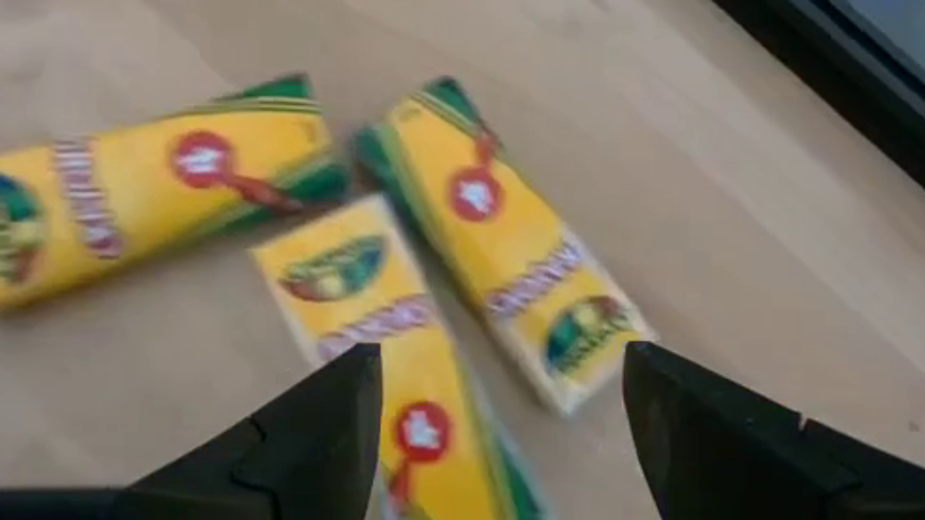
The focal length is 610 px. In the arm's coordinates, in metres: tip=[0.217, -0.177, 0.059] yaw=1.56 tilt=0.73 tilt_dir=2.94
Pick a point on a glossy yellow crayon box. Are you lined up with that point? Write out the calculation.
Glossy yellow crayon box: at (338, 266)
Spot straight below the gripper: (457, 398)
Offset right in the picture ≈ -0.031 m
Offset up in the picture ≈ 0.033 m
Picture right, in the arm's axes = (cos(yaw), sin(yaw)) = (cos(1.56), sin(1.56)) = (0.011, 1.000)
Picture up, in the arm's axes = (-sin(yaw), cos(yaw)) = (-1.000, 0.011)
Move = offset right * picture right + offset up * picture up = -0.031 * (0.011, 1.000) + 0.033 * (-1.000, 0.011) = (-0.033, -0.031) m
New position = tip + move = (0.217, -0.177) + (-0.033, -0.031) = (0.184, -0.208) m
Length of the move = sqrt((-0.033)^2 + (-0.031)^2) = 0.045 m
Lined up (within 0.02 m)? 0.045 >= 0.02, so no
